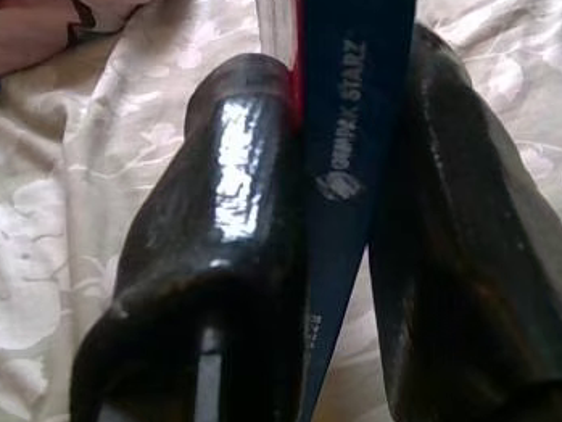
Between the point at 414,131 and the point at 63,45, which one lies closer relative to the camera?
the point at 414,131

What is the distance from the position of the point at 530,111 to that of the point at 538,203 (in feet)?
0.978

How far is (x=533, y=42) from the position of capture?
0.371 m

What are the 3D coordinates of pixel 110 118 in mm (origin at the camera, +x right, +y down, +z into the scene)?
(-109, -59, 408)

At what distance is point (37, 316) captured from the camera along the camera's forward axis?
31.8cm

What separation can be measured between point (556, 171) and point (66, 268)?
0.252 metres

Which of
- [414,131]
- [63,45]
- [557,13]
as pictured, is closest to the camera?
[414,131]

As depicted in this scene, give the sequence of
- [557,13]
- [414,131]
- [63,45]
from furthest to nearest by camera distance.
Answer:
[63,45], [557,13], [414,131]

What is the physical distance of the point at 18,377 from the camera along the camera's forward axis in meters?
0.298

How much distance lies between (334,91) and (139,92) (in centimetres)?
37.9

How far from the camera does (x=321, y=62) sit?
61mm

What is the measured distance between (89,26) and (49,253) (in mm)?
199

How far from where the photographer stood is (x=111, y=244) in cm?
33.7

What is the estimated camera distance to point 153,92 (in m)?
0.422

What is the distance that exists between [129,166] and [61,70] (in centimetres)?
12.9

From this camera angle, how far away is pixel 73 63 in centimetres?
45.8

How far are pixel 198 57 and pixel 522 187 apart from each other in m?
0.400

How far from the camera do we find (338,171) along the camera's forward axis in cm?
7.1

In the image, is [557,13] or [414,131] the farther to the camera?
[557,13]

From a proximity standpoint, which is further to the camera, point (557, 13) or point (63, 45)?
point (63, 45)

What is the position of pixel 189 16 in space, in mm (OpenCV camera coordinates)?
(-70, -146, 475)

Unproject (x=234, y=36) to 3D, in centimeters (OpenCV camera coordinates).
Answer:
(-3.4, -12.4, 44.7)

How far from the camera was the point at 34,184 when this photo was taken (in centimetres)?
38.6
